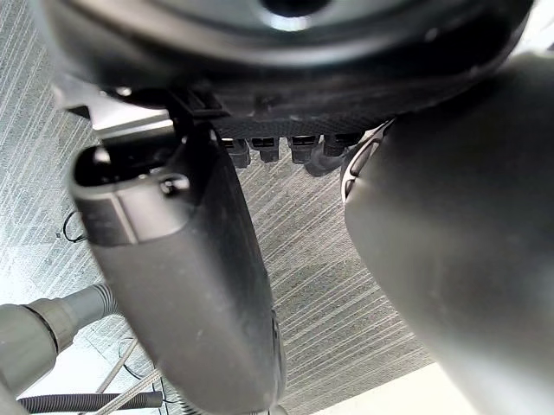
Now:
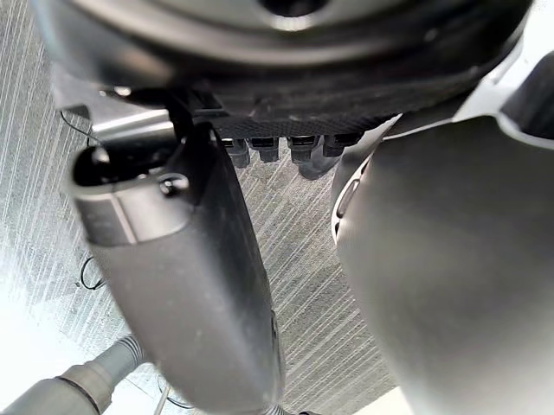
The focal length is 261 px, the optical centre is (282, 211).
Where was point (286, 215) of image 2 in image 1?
[283, 207]
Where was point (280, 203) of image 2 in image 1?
[278, 193]
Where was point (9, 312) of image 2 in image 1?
out of view
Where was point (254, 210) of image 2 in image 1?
[252, 195]
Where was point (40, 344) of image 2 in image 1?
[7, 288]
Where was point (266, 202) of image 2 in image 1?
[265, 189]
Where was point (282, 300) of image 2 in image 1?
hidden
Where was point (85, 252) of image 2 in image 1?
[72, 203]
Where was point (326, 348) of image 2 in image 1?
[294, 346]
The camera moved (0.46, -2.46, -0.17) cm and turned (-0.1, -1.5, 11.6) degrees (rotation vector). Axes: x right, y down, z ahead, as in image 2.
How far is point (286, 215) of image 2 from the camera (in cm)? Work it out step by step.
Same point in image 1: (283, 207)
Lens distortion: small
Without the rotation = (283, 207) rotated by (0.1, 1.5, -11.6) degrees = (289, 206)
Shift in y = 206 - 215 = -9 px, too small to triangulate
Estimated depth ~ 63.9 cm
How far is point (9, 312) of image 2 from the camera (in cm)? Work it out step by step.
Same point in image 1: out of view, so can't triangulate
Estimated depth ~ 96.4 cm
